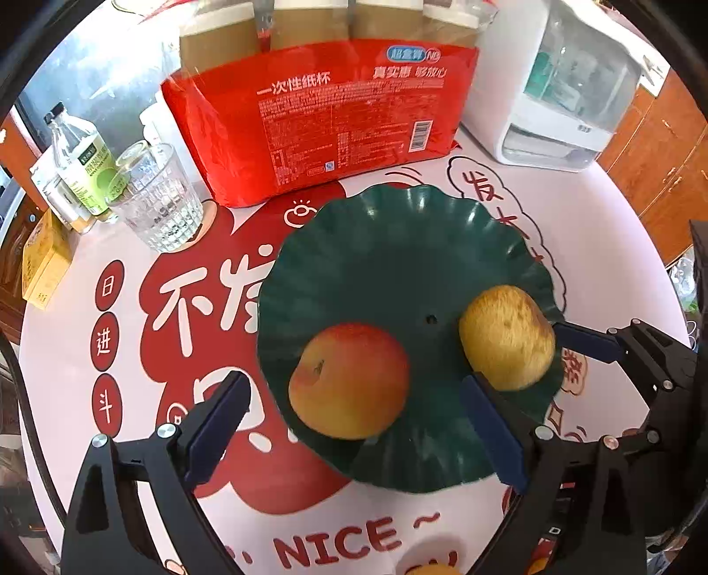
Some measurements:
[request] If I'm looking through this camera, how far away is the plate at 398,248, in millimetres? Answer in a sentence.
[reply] The scene depth at the plate at 398,248 is 219 mm.
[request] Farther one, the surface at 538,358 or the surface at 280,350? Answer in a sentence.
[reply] Between the surface at 280,350 and the surface at 538,358, the one that lies farther from the camera is the surface at 280,350.
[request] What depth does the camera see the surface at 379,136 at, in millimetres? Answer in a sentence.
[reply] The surface at 379,136 has a depth from the camera of 223 mm.
